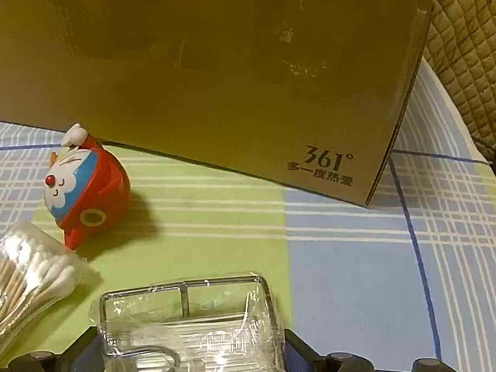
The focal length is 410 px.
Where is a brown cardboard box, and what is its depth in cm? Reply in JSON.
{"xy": [246, 34], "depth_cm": 15.8}
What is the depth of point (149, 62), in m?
0.190
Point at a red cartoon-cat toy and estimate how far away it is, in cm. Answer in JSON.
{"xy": [88, 187], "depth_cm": 18.4}
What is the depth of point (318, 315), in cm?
18.3
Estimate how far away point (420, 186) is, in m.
0.225
